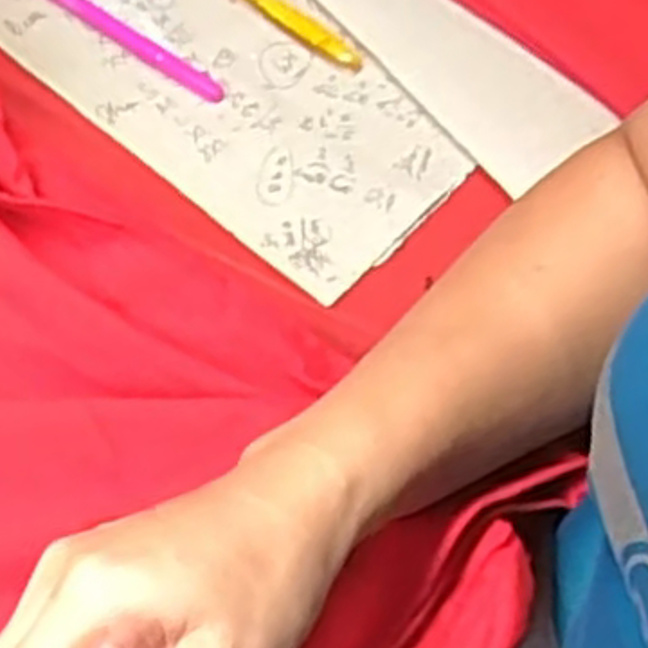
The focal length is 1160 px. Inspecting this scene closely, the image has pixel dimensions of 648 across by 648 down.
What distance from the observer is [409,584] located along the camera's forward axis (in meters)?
0.402

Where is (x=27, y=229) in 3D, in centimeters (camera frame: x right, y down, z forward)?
(-11.6, -3.7, 44.1)

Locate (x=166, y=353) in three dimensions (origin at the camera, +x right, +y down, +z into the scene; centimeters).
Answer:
(-5.9, 1.1, 42.9)

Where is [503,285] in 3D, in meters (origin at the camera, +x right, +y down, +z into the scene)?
(0.060, -0.013, 0.407)

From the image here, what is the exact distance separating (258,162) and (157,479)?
192mm

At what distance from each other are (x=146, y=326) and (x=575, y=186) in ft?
0.537

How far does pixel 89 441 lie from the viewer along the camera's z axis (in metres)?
0.413

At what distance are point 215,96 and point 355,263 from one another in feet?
0.379

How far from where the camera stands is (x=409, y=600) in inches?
15.82

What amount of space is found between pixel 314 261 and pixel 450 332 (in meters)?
0.144

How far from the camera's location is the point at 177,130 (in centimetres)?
55.4

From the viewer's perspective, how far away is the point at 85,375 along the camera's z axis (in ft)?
1.386

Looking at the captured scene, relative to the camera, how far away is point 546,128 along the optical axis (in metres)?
0.572

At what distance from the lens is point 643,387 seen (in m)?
0.309

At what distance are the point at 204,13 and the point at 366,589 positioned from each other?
12.91 inches

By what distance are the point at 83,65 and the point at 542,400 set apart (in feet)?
0.990

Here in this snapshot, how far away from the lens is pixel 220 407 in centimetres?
42.4

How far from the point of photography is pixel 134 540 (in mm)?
309
